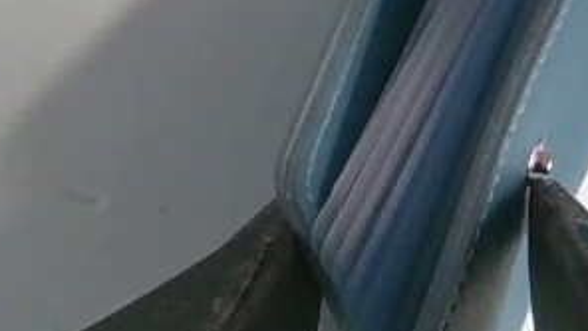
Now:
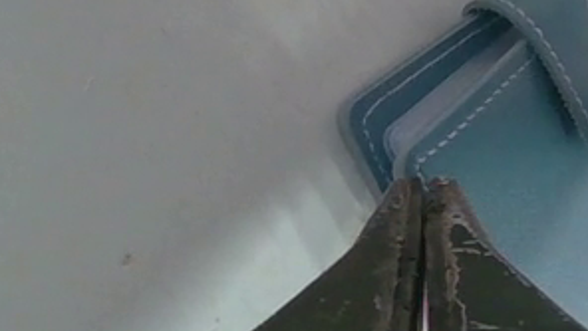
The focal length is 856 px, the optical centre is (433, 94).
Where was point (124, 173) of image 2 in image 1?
out of view
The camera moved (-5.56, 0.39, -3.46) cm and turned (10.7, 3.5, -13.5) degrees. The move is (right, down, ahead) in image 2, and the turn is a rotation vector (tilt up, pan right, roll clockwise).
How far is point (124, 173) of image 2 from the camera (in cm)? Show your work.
Same point in image 1: out of view, so can't triangulate
Depth ≈ 13.1 cm
